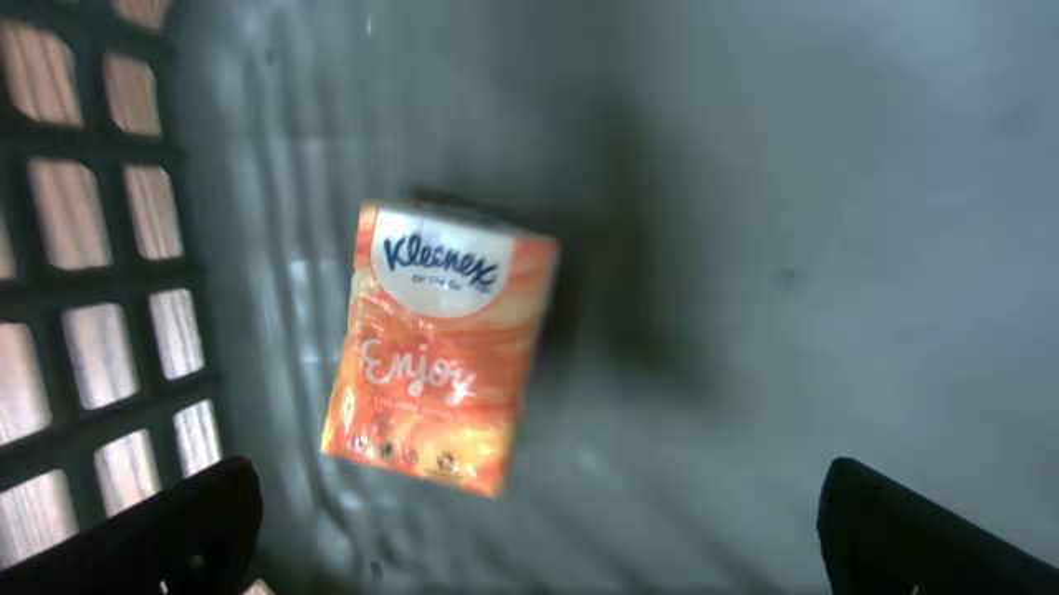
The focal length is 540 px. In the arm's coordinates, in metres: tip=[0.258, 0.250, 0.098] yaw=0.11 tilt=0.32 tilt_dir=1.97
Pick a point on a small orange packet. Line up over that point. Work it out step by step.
Small orange packet: pixel (454, 275)
Going straight down, the gripper lands at: (551, 368)
Gap right in the image: about -0.021 m
Gap up in the image: about 0.034 m
Image right, in the arm's axes = (cos(yaw), sin(yaw)) = (cos(0.11), sin(0.11)) = (0.994, 0.110)
Image up, in the arm's axes = (-sin(yaw), cos(yaw)) = (-0.110, 0.994)
Move = gap right * image right + gap up * image up = -0.021 * (0.994, 0.110) + 0.034 * (-0.110, 0.994) = (-0.025, 0.031) m
New position = tip + move = (0.258, 0.250) + (-0.025, 0.031) = (0.233, 0.281) m
Distance to move = sqrt((-0.025)^2 + 0.031^2) = 0.040 m
Lined up before moving (within 0.02 m)? 0.040 >= 0.02, so no
